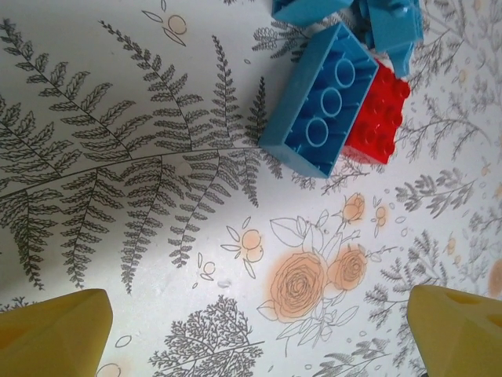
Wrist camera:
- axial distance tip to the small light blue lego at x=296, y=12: 9.0 cm.
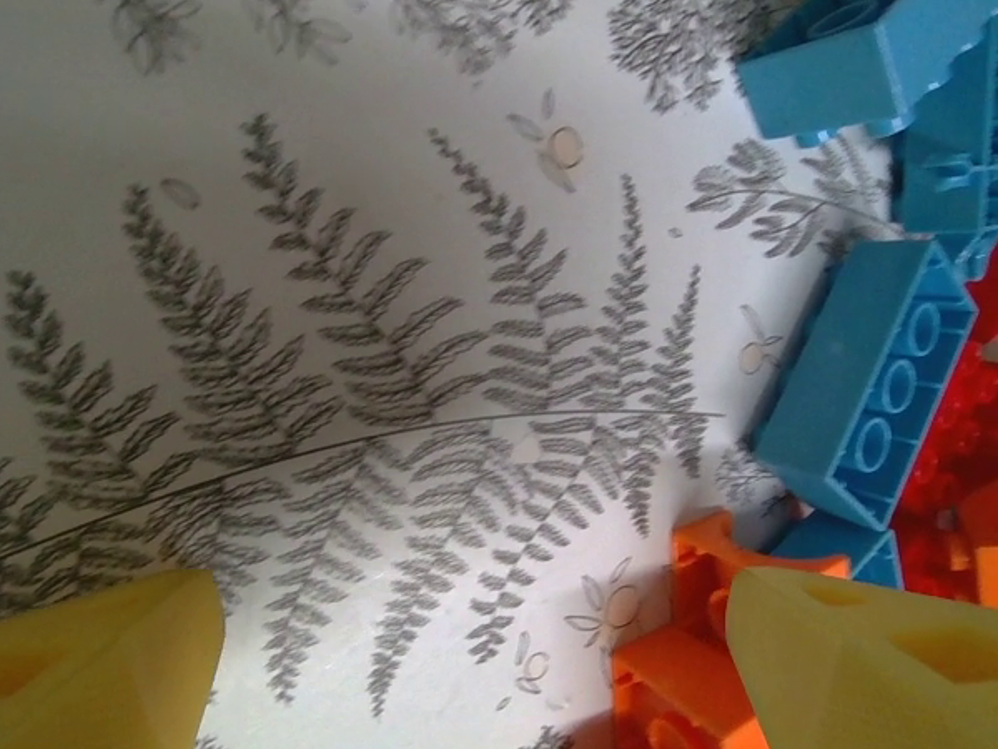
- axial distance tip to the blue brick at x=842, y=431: 5.1 cm.
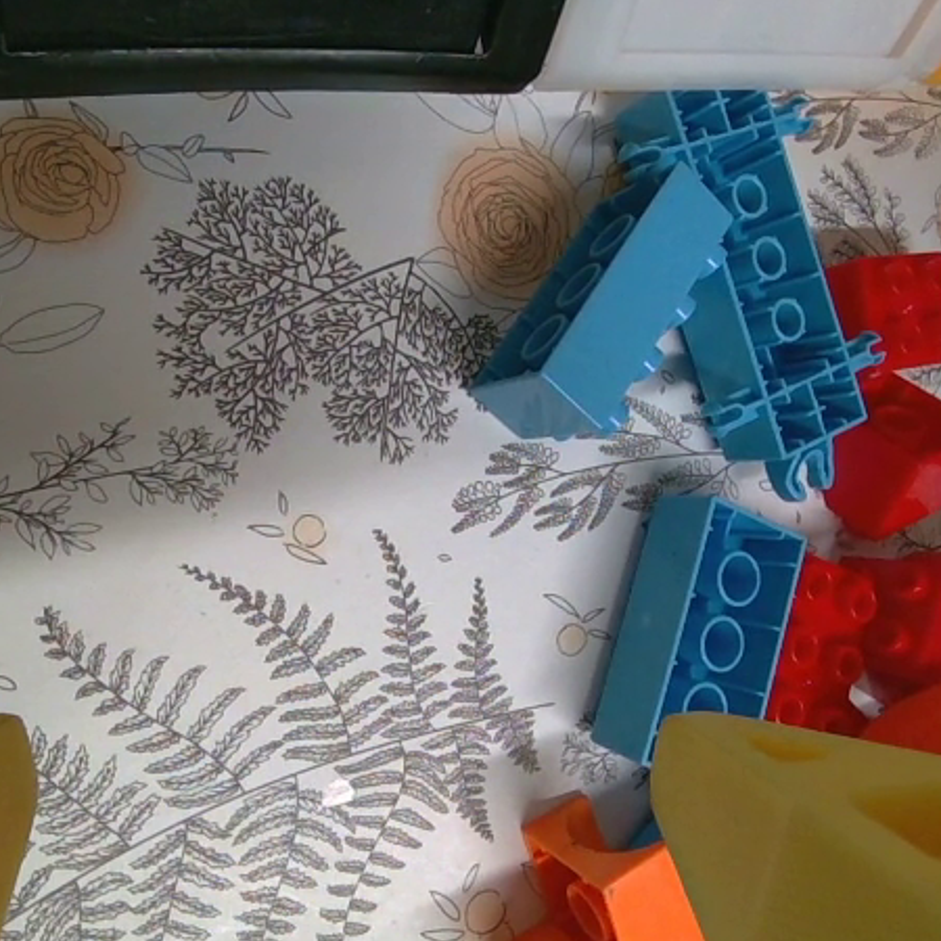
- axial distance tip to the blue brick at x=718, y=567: 9.0 cm.
